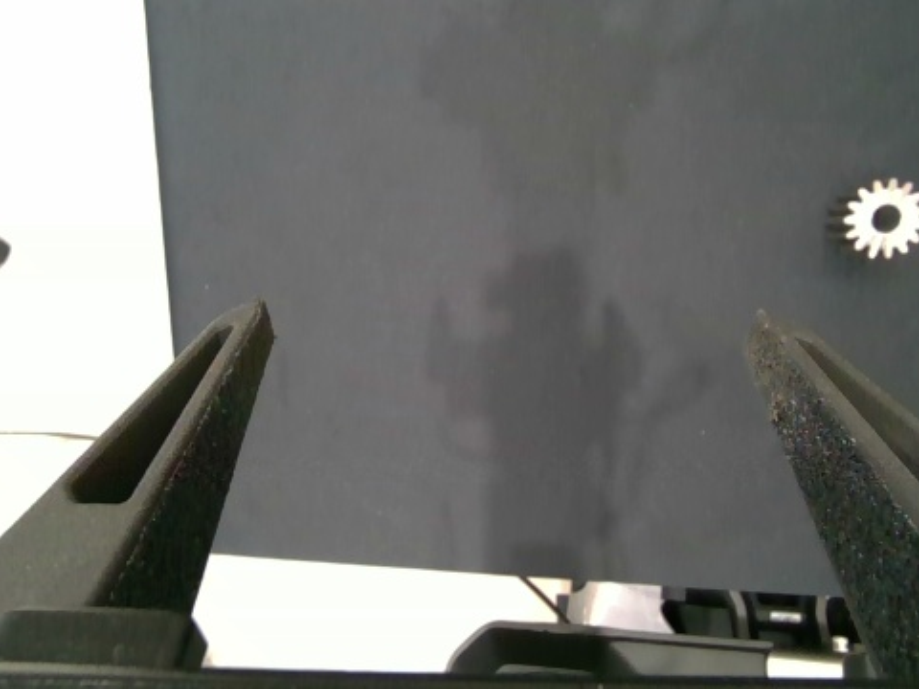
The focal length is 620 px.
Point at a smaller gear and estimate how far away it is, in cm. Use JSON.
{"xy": [885, 221], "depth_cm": 34.0}
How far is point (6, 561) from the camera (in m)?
0.067
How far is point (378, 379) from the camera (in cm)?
41.5
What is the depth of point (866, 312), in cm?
36.4
